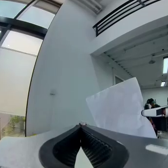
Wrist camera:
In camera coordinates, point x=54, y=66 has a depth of 1.26 m.
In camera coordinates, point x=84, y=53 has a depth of 1.79 m.
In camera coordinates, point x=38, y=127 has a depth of 0.89 m.
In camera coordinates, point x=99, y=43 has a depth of 1.75 m.
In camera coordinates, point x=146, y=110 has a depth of 0.22 m.
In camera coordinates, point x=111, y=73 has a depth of 2.51 m.
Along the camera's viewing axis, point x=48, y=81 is 1.14 m out.
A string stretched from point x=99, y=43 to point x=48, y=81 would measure 1.51 m.
